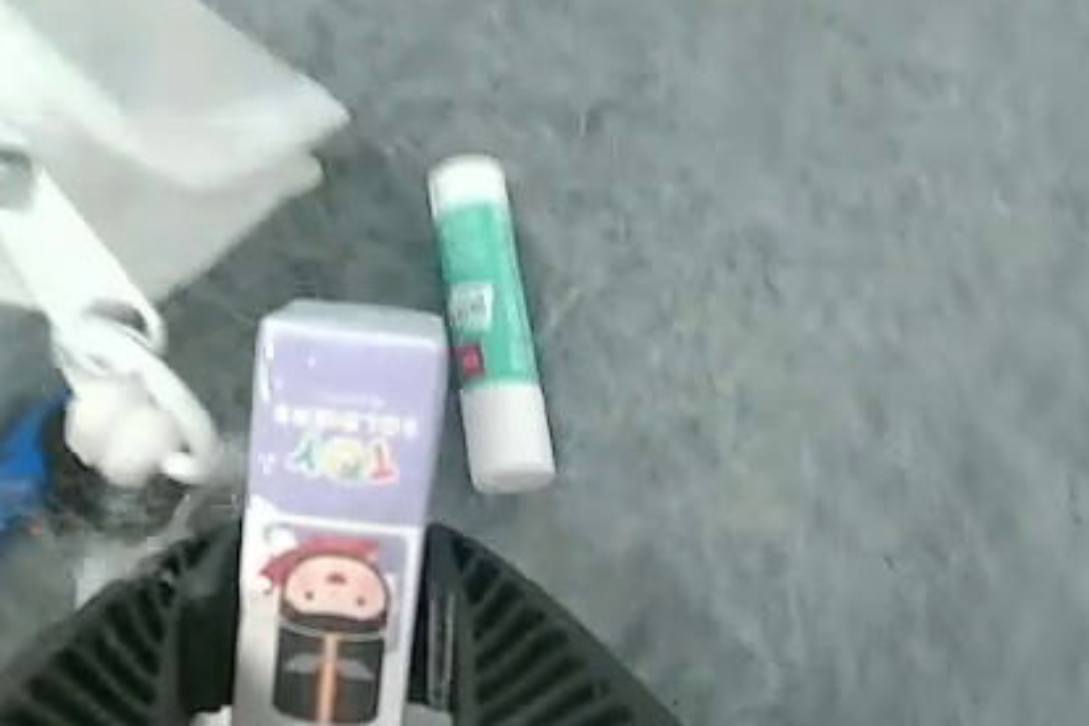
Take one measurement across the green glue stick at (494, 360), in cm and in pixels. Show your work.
Physical size ≈ 8.7 cm
Opposite edges: (459, 155), (516, 489)
Size in the image = √((516 − 459)² + (489 − 155)²) = 339 px
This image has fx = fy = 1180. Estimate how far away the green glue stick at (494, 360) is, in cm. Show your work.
Distance = focal length × physical size / size in the image = 1180 × 8.7 / 339 = 30.3 cm
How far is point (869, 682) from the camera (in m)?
0.281
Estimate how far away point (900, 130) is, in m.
0.340
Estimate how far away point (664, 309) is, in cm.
30.9
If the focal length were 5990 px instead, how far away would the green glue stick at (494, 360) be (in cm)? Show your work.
Distance = focal length × physical size / size in the image = 5990 × 8.7 / 339 = 153.7 cm
